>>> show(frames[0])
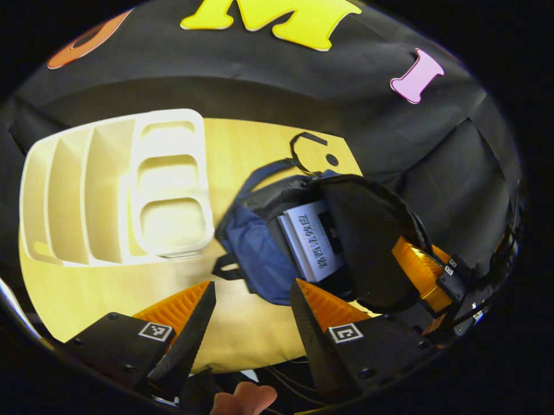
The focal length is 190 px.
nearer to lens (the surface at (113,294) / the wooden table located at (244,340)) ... The surface at (113,294)
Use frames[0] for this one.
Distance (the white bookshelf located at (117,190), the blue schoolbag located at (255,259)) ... 36 centimeters
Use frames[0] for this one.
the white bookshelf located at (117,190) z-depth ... 29 centimeters
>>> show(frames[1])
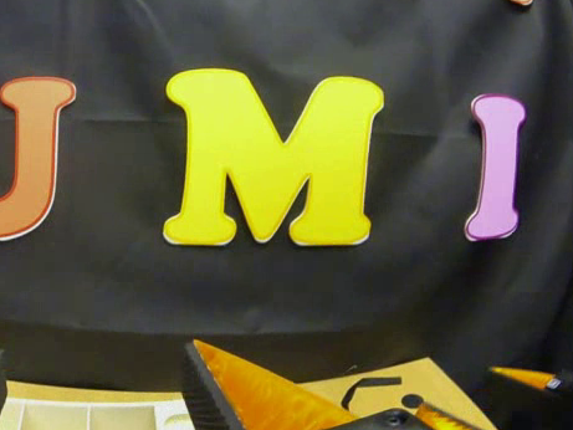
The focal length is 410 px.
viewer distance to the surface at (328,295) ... 69 centimeters
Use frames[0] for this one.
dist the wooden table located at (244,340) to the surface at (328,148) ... 73 centimeters
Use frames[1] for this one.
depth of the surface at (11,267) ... 51 centimeters
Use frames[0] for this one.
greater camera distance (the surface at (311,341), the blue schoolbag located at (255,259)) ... The blue schoolbag located at (255,259)
